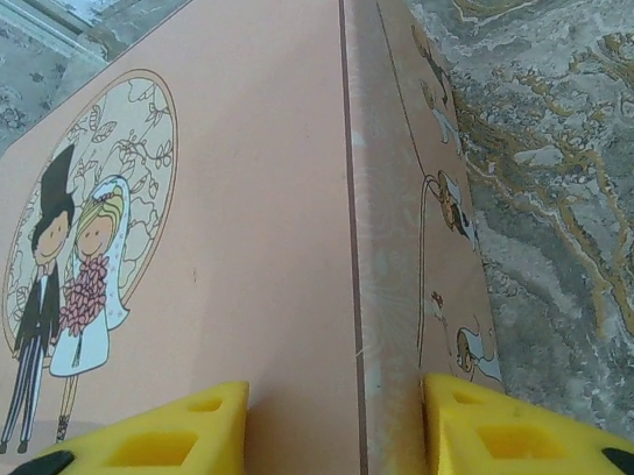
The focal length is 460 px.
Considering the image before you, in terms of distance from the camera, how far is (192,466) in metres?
0.062

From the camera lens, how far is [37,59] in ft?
1.771

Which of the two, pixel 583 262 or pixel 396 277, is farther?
pixel 583 262

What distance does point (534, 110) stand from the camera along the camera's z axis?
0.544ft

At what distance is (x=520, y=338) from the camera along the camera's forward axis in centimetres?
14.6

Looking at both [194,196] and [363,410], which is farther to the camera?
[194,196]

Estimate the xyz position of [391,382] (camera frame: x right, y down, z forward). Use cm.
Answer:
(1.3, 2.6, 8.2)

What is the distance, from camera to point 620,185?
0.141 meters

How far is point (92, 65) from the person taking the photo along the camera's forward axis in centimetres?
46.4

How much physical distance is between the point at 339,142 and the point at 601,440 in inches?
2.85

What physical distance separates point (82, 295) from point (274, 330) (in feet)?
0.295

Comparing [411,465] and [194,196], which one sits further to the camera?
[194,196]

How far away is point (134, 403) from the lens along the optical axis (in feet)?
0.393

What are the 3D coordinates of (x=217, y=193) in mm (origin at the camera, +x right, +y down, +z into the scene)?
(-27, -12, 123)

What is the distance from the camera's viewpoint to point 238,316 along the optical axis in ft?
0.343

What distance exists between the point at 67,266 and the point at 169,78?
7.7cm

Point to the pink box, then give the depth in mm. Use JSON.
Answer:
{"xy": [226, 184], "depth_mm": 121}
